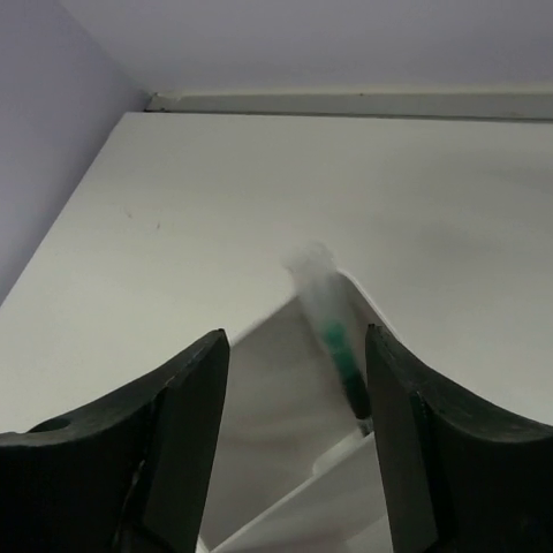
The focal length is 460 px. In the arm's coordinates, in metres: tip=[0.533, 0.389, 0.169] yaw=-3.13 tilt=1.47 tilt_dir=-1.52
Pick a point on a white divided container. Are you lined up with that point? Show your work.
White divided container: at (324, 484)
Going straight down, the gripper lands at: (407, 434)
Gap right in the picture ≈ -0.004 m
Gap up in the picture ≈ -0.039 m
Picture right, in the arm's axes = (cos(yaw), sin(yaw)) = (cos(-3.13), sin(-3.13)) = (-1.000, -0.012)
Picture up, in the arm's axes = (-sin(yaw), cos(yaw)) = (0.012, -1.000)
Move = gap right * picture right + gap up * picture up = -0.004 * (-1.000, -0.012) + (-0.039) * (0.012, -1.000) = (0.004, 0.039) m
Goal = tip + move = (0.533, 0.389) + (0.004, 0.039) = (0.537, 0.428) m
Distance to move = sqrt(0.004^2 + 0.039^2) = 0.039 m
Lined up (within 0.02 m)? 0.039 >= 0.02, so no
